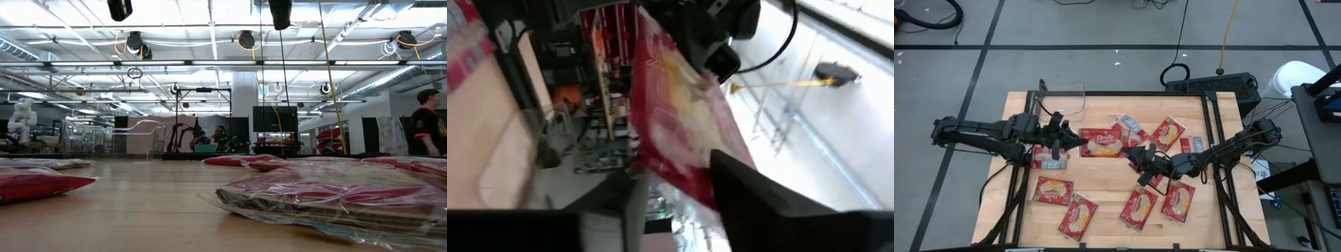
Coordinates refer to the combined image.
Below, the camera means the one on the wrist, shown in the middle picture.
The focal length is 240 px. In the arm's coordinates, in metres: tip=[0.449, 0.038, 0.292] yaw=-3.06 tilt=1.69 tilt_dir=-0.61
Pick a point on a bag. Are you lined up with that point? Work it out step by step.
Bag: at (675, 109)
Where the gripper would land if lowered straight down: (678, 159)
Gap right in the image ≈ -0.022 m
Gap up in the image ≈ -0.006 m, ignoring height (the point only appears above the landing spot because of the viewpoint)
Image right, in the arm's axes = (cos(yaw), sin(yaw)) = (cos(-3.06), sin(-3.06)) = (-0.997, -0.082)
Image up, in the arm's axes = (-sin(yaw), cos(yaw)) = (0.082, -0.997)
Move = gap right · image right + gap up · image up = -0.022 · (-0.997, -0.082) + (-0.006) · (0.082, -0.997) = (0.021, 0.008) m
Goal = tip + move = (0.449, 0.038) + (0.021, 0.008) = (0.470, 0.046) m
Distance to move = √(0.021² + 0.008²) = 0.022 m
Lined up (within 0.02 m)? 0.022 ≥ 0.02, so no
